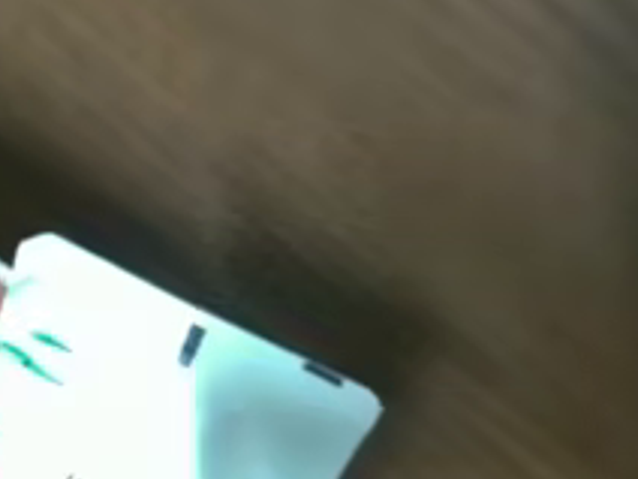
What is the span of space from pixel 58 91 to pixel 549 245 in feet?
0.53

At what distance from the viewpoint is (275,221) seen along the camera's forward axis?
0.997 feet

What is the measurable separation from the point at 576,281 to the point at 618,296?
14 millimetres

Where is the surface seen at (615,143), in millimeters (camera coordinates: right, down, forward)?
(94, -31, 331)

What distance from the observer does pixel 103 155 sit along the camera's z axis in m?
0.30

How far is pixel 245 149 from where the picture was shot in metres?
0.31

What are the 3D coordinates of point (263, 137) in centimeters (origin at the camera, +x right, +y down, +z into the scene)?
(-1.8, -3.2, 31.1)

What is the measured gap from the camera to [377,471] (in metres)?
0.29

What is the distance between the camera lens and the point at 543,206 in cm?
32.1

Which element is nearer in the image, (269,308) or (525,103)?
(269,308)

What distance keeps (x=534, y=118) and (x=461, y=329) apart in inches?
2.96

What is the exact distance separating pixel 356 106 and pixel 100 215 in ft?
0.29

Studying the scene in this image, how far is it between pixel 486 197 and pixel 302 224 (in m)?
0.06

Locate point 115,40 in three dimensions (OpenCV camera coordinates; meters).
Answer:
(-0.066, -0.064, 0.312)

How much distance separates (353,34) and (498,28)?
0.05 m

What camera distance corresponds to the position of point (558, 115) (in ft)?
1.08

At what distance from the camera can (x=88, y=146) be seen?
0.986 ft

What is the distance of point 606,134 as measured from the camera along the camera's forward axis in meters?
0.33

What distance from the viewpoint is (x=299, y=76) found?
0.32 m
